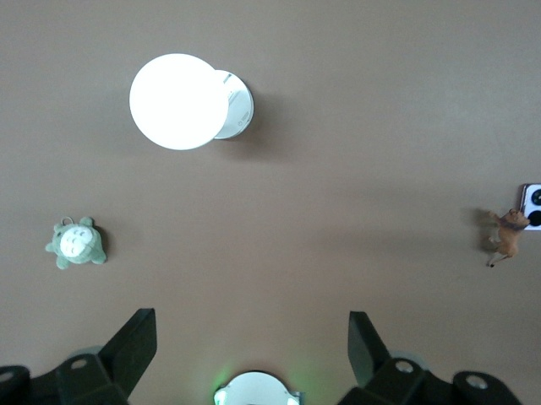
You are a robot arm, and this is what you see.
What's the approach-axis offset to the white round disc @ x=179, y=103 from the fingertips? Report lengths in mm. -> ~243 mm
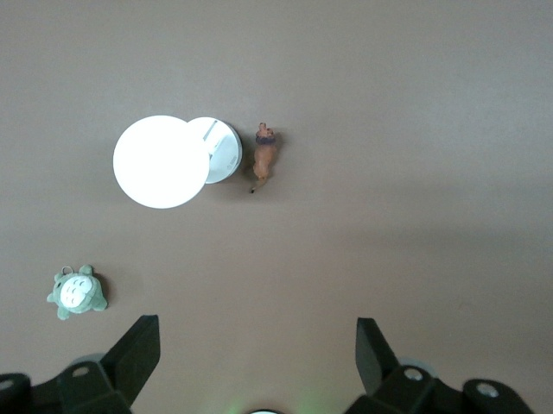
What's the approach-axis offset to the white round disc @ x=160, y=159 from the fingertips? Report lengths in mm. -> ~261 mm
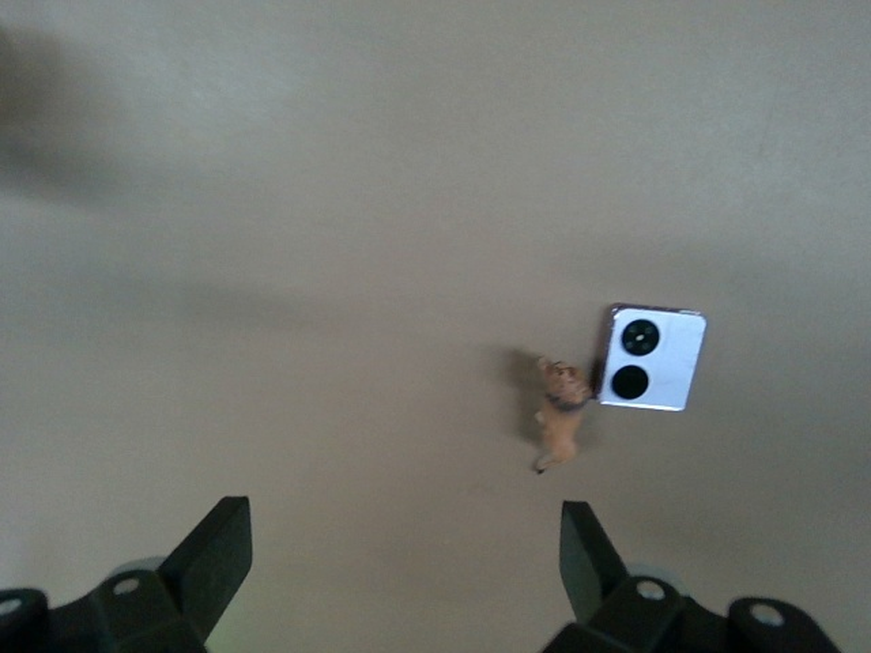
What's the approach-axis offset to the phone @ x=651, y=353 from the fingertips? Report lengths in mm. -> ~267 mm
